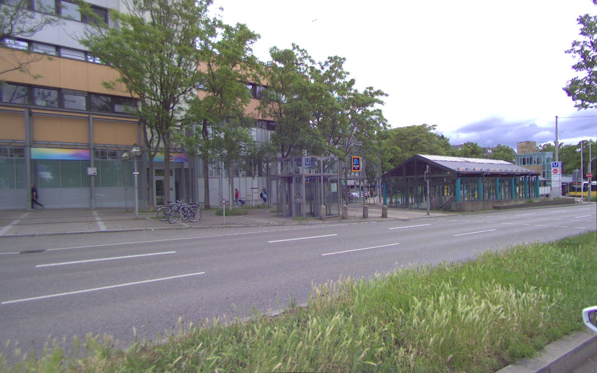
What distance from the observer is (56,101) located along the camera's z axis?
22413 millimetres

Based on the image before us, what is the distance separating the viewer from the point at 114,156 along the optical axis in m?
24.4

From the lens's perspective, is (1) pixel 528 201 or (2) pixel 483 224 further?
(1) pixel 528 201

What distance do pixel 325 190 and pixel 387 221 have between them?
4.64m

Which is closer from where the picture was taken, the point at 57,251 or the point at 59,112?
the point at 57,251

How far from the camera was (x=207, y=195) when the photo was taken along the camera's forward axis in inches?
1124

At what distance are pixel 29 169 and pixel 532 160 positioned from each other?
8055 cm

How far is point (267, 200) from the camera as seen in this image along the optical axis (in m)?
27.0

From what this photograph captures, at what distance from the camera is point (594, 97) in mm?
9238

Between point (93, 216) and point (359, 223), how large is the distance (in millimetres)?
14282

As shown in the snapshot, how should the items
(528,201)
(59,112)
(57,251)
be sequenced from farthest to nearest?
(528,201) > (59,112) > (57,251)

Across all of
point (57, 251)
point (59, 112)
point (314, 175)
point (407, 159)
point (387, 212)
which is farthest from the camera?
point (407, 159)

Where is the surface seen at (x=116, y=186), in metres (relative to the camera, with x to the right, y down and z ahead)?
(-14.69, -0.16, 24.44)

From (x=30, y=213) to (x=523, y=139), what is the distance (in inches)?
3266

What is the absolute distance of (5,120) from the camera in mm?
20558

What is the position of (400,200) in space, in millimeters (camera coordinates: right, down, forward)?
(9965, 1091, 30774)

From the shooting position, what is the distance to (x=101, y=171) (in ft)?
78.2

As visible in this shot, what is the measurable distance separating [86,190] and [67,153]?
364 cm

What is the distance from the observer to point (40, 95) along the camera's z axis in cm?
2586

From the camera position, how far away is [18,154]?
2099cm

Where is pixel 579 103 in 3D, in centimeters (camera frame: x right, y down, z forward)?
(869, -255, 953)

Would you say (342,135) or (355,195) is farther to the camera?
(355,195)

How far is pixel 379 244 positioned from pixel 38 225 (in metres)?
14.6
